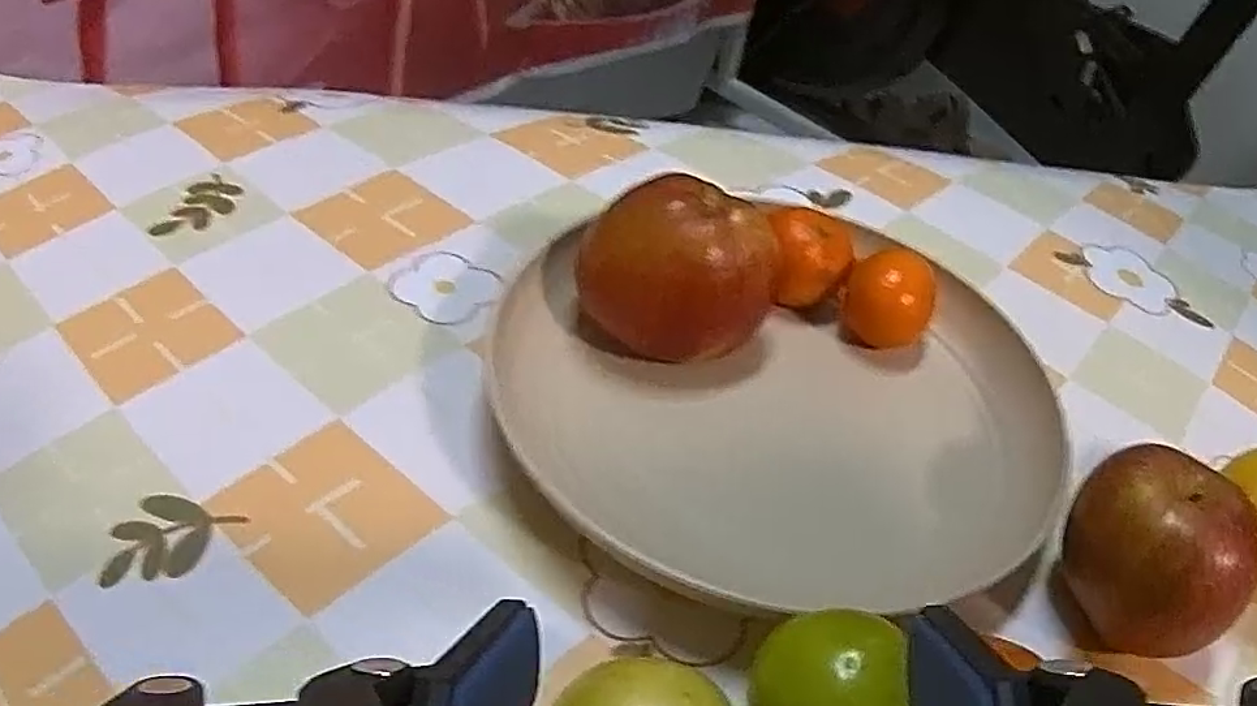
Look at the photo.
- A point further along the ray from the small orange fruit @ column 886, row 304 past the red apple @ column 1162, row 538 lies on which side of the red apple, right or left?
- Right.
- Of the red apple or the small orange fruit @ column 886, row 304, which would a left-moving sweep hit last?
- The small orange fruit.
